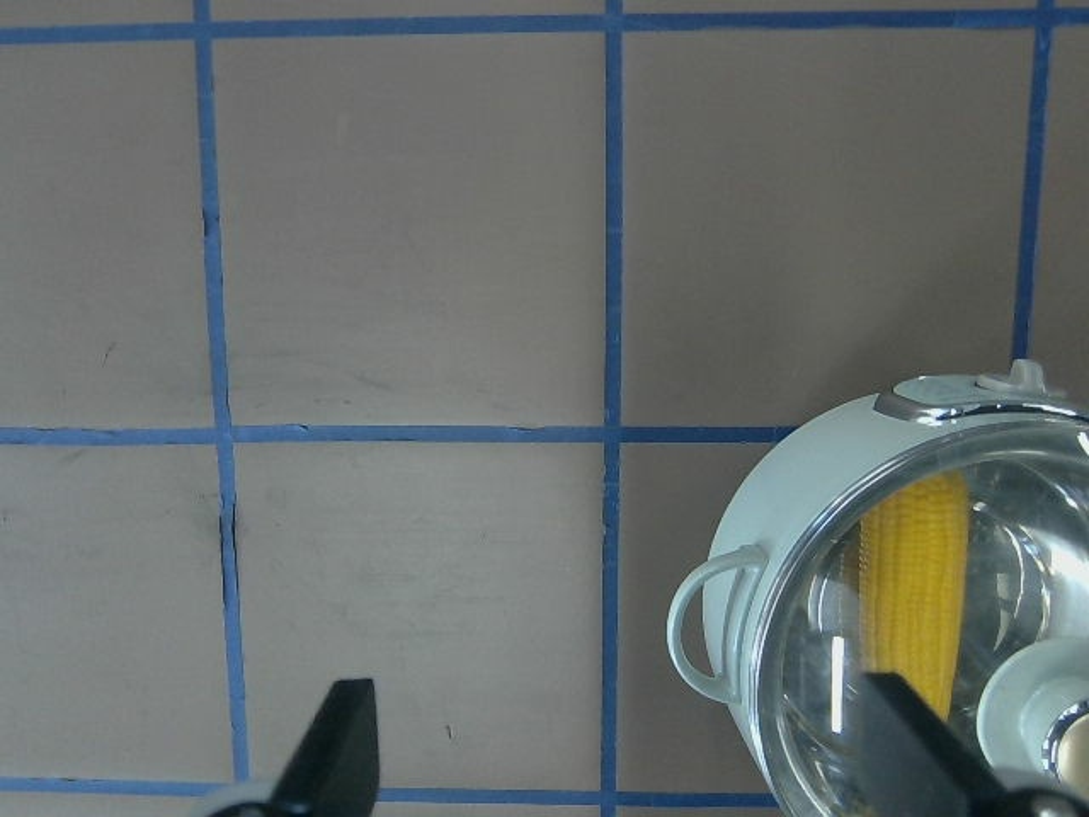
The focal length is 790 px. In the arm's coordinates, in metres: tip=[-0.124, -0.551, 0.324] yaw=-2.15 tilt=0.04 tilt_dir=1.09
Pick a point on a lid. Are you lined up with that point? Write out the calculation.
Lid: at (943, 571)
Where the gripper would land: (593, 447)
Gap right in the picture ≈ 0.171 m
Gap up in the picture ≈ -0.047 m
Picture right, in the arm's axes = (cos(yaw), sin(yaw)) = (cos(-2.15), sin(-2.15)) = (-0.547, -0.837)
Picture up, in the arm's axes = (-sin(yaw), cos(yaw)) = (0.837, -0.547)
Move = gap right × picture right + gap up × picture up = 0.171 × (-0.547, -0.837) + (-0.047) × (0.837, -0.547) = (-0.133, -0.117) m
New position = tip + move = (-0.124, -0.551) + (-0.133, -0.117) = (-0.257, -0.668) m
Length of the move = √((-0.133)² + (-0.117)²) = 0.177 m
Lined up (within 0.02 m)? 0.177 ≥ 0.02, so no
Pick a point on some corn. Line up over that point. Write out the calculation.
Corn: at (912, 554)
Where the gripper would land: (593, 447)
Gap right in the picture ≈ 0.156 m
Gap up in the picture ≈ -0.039 m
Picture right, in the arm's axes = (cos(yaw), sin(yaw)) = (cos(-2.15), sin(-2.15)) = (-0.547, -0.837)
Picture up, in the arm's axes = (-sin(yaw), cos(yaw)) = (0.837, -0.547)
Move = gap right × picture right + gap up × picture up = 0.156 × (-0.547, -0.837) + (-0.039) × (0.837, -0.547) = (-0.118, -0.109) m
New position = tip + move = (-0.124, -0.551) + (-0.118, -0.109) = (-0.242, -0.660) m
Length of the move = √((-0.118)² + (-0.109)²) = 0.161 m
Already lined up (within 0.02 m)? 0.161 ≥ 0.02, so no
